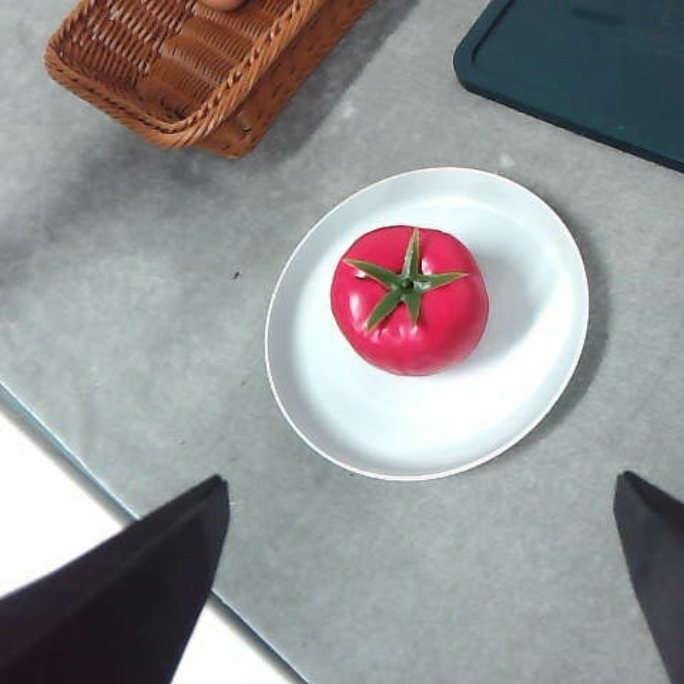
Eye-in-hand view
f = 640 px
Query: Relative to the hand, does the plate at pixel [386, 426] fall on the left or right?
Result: Left, no doubt.
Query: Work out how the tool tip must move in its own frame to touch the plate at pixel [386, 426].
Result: Move the gripper 2.0 cm left, 10.0 cm down and 20.7 cm forward.
